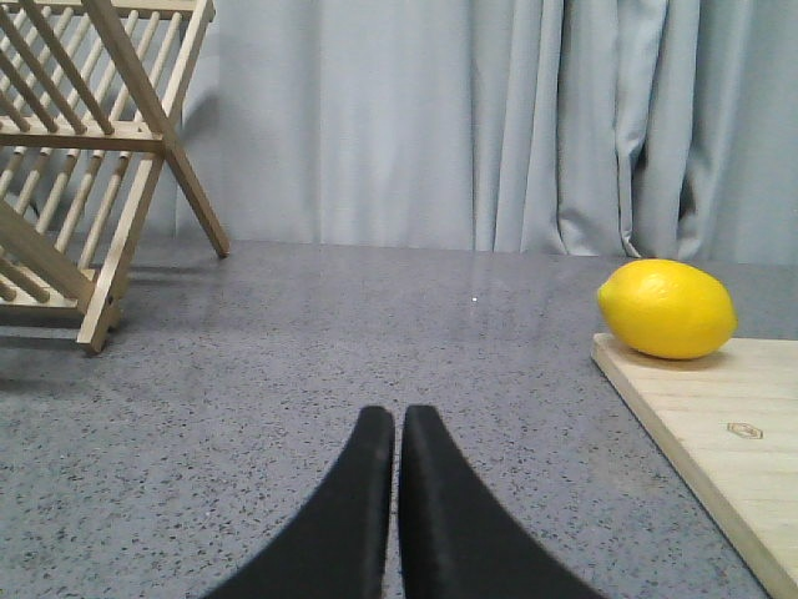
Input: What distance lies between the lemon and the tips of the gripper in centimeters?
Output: 29.7 centimeters.
